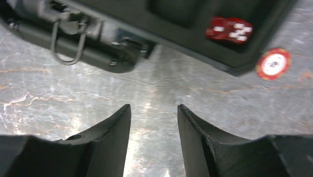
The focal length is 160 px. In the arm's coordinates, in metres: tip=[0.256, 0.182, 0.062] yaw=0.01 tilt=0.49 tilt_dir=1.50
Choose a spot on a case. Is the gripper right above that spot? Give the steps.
Case: pixel (177, 22)
Where the gripper would land: (152, 85)
Gap right in the picture ≈ 0.019 m
Gap up in the picture ≈ 0.073 m
Picture right, in the arm's axes = (cos(yaw), sin(yaw)) = (cos(0.01), sin(0.01)) = (1.000, 0.010)
Picture up, in the arm's axes = (-sin(yaw), cos(yaw)) = (-0.010, 1.000)
Move = gap right × picture right + gap up × picture up = 0.019 × (1.000, 0.010) + 0.073 × (-0.010, 1.000) = (0.018, 0.073) m
Target = tip + move = (0.256, 0.182) + (0.018, 0.073) = (0.274, 0.255) m
Length of the move = √(0.018² + 0.073²) = 0.075 m
Lined up (within 0.02 m)? 0.075 ≥ 0.02, so no
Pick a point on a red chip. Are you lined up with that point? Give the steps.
Red chip: pixel (273, 63)
Where the gripper would land: (152, 85)
Gap right in the picture ≈ 0.148 m
Gap up in the picture ≈ 0.027 m
Picture right, in the arm's axes = (cos(yaw), sin(yaw)) = (cos(0.01), sin(0.01)) = (1.000, 0.010)
Picture up, in the arm's axes = (-sin(yaw), cos(yaw)) = (-0.010, 1.000)
Move = gap right × picture right + gap up × picture up = 0.148 × (1.000, 0.010) + 0.027 × (-0.010, 1.000) = (0.148, 0.028) m
Target = tip + move = (0.256, 0.182) + (0.148, 0.028) = (0.404, 0.210) m
Length of the move = √(0.148² + 0.028²) = 0.151 m
Lined up (within 0.02 m)? 0.151 ≥ 0.02, so no
